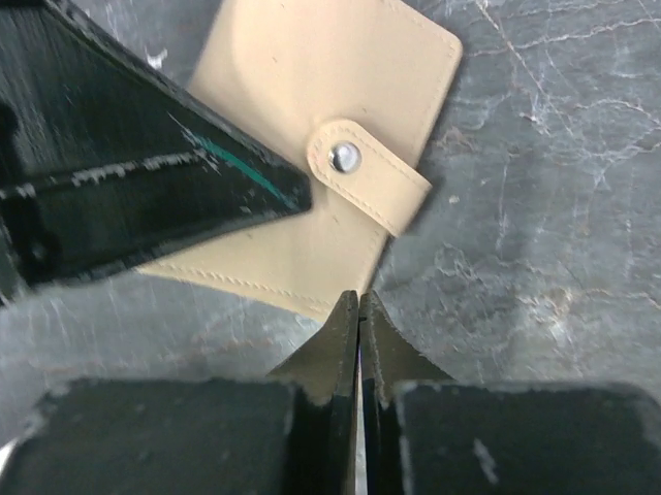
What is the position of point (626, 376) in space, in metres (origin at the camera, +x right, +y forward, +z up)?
(0.097, 0.139, -0.043)

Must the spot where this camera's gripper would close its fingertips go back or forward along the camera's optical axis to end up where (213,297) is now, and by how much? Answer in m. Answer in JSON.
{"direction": "forward", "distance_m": 0.046}

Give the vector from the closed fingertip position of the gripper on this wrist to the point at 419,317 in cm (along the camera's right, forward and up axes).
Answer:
(2.3, 1.4, -0.9)

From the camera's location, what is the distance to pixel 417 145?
0.153m

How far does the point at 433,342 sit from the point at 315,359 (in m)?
0.084

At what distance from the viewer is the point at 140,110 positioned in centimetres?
11.4

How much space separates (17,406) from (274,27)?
9.08 inches

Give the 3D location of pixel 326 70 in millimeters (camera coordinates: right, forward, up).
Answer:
(-1, 138, 55)

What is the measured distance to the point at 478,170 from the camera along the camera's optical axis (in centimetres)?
15.4

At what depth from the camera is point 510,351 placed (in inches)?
5.97

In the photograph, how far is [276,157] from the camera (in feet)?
0.443

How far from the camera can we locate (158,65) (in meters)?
0.201

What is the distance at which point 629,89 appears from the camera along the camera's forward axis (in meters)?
0.136

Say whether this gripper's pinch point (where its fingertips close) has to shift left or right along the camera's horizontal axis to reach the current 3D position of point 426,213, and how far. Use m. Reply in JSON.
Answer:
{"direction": "right", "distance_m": 0.025}

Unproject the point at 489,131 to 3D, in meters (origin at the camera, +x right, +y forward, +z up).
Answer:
(0.056, 0.152, 0.041)

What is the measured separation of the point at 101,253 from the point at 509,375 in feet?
0.435

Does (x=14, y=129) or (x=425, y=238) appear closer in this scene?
(x=14, y=129)

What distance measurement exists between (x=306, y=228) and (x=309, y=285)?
0.020 m

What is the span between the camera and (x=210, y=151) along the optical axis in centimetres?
12.5

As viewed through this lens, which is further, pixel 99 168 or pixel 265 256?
pixel 265 256

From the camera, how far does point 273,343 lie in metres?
0.185

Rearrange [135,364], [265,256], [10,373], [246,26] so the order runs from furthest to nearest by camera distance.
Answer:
[10,373], [135,364], [265,256], [246,26]

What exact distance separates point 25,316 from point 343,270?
0.578 ft

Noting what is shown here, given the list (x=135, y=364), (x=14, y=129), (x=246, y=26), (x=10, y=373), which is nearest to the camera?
(x=14, y=129)

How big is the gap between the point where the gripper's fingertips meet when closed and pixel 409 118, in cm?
6.4

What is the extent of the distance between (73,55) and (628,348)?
0.176 metres

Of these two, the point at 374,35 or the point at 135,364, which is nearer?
the point at 374,35
